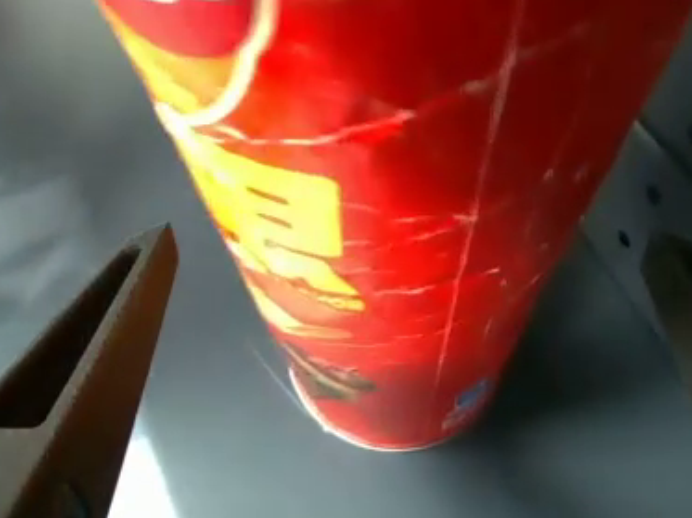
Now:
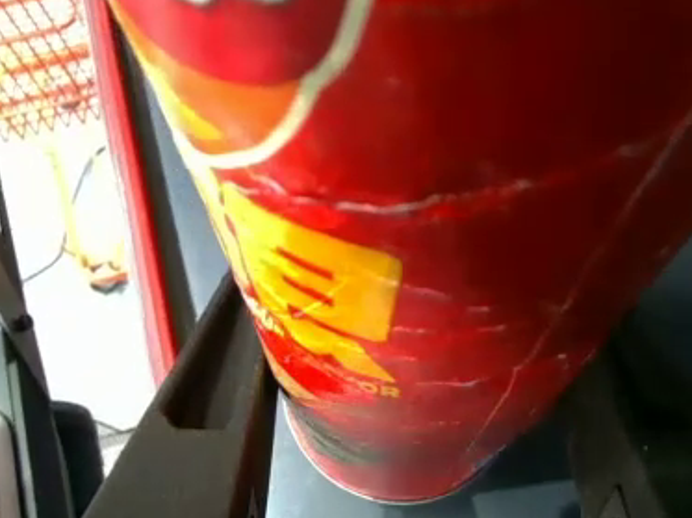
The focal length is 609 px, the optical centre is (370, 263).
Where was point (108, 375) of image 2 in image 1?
hidden
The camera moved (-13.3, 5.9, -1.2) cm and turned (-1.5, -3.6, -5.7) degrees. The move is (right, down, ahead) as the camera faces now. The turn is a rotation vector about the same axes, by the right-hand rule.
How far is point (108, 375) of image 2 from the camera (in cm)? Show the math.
Same point in image 1: hidden, so can't triangulate
Estimated depth ~ 124.2 cm
